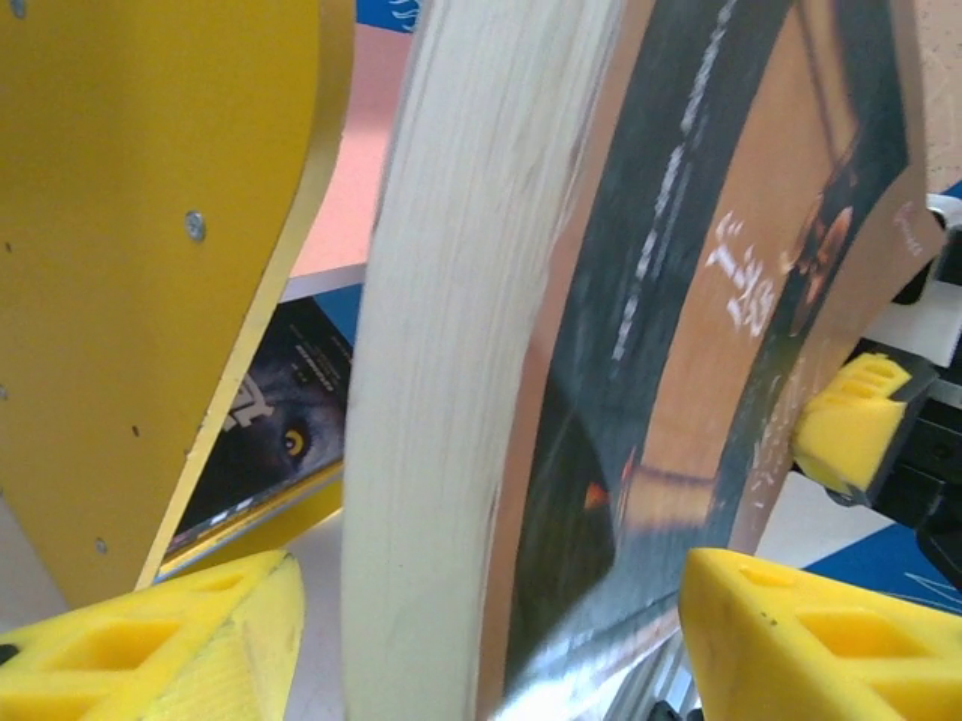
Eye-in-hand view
Along the approach direction, how far must the gripper still advance to reach the wolf-face book at x=278, y=436? No need to be exact.
Answer:
29 cm
How far left or right should I steer the arm to line up with the wolf-face book at x=278, y=436? No need to be exact.
Answer:
15 cm left
